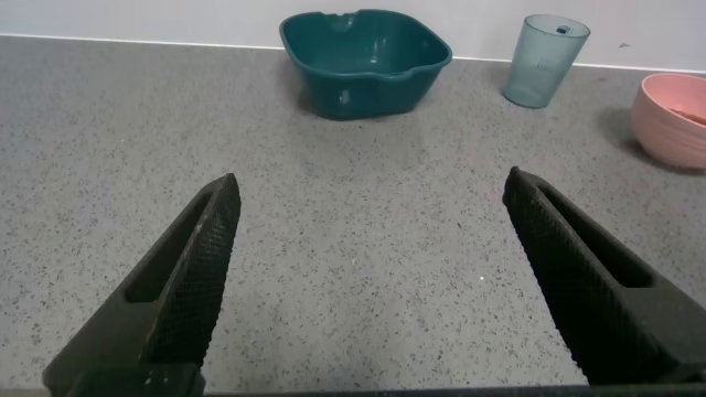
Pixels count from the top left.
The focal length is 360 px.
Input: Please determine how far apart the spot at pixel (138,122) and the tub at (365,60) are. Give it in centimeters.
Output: 34.9 cm
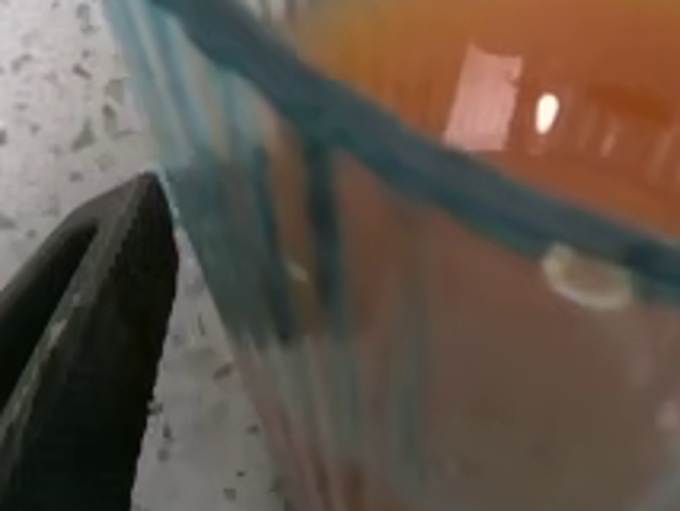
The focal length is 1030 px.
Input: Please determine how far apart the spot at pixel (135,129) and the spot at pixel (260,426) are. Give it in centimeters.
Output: 5.7 cm
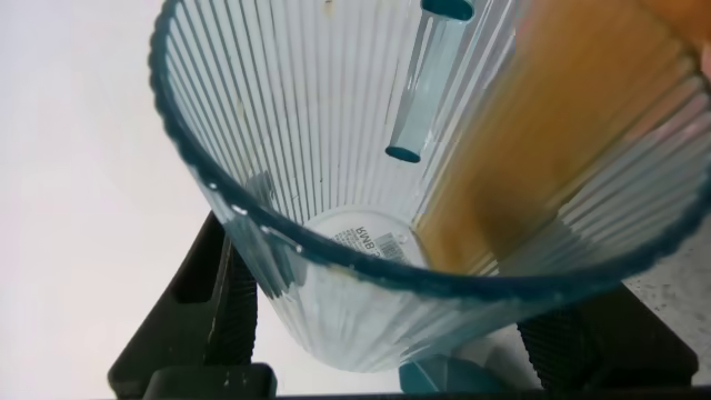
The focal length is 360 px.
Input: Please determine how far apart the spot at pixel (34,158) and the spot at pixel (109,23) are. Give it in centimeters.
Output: 14.2 cm
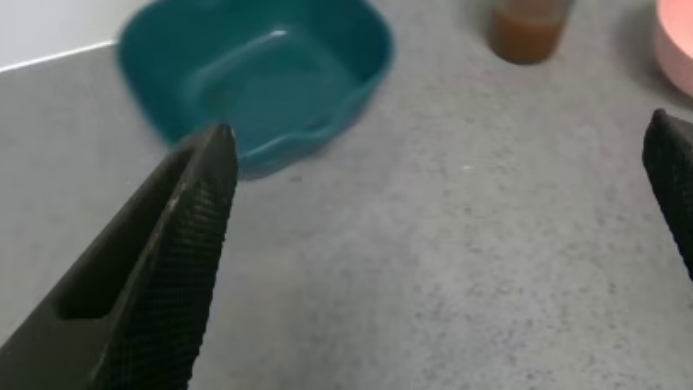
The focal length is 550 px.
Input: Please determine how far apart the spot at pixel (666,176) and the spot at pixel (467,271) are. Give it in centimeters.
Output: 33.8 cm
